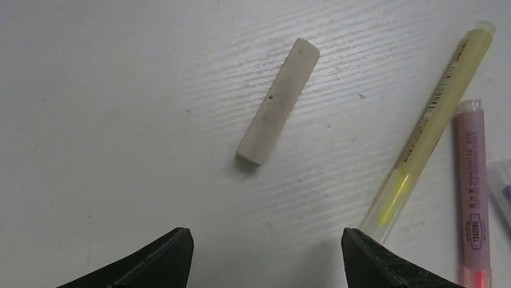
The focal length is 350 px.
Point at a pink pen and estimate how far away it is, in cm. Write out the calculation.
Location: (469, 116)
Edge pixels: (460, 198), (488, 197)
Apparent size = sqrt((488 - 460)^2 + (198 - 197)^2) = 28 px
Real size: about 1.3 cm
Distance = focal length * real size / apparent size = 350 * 1.3 / 28 = 16.2 cm
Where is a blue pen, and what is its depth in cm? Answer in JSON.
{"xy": [506, 190], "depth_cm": 16.9}
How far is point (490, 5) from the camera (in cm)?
16.8
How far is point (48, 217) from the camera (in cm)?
15.2
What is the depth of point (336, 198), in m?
0.17
